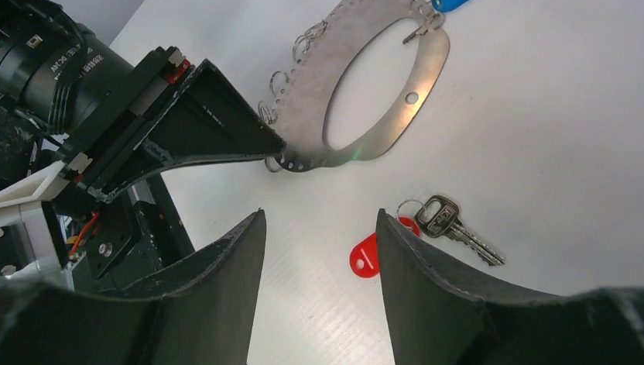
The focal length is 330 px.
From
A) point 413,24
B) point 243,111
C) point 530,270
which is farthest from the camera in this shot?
point 413,24

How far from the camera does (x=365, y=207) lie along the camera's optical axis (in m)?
0.221

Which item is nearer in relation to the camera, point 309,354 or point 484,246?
point 484,246

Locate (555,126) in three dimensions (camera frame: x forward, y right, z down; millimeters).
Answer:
(180, 127, -30)

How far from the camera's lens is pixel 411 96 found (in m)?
0.228

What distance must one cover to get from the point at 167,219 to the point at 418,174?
0.836 ft

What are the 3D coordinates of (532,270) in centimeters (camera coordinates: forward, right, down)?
(16.6, 10.6, 4.4)

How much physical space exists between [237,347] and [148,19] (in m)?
0.520

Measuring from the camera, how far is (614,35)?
0.588 ft

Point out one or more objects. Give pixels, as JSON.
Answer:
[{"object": "blue key", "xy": [454, 2]}]

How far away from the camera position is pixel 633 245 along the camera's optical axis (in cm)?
15.0

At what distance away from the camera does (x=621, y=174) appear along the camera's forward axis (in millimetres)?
159

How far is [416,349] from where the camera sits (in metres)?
0.088

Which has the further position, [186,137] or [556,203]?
[186,137]

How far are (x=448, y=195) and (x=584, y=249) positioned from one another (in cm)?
6.9

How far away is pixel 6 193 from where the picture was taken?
0.577ft

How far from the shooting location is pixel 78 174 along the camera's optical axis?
0.181 m

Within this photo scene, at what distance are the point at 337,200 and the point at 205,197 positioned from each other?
13.5 cm
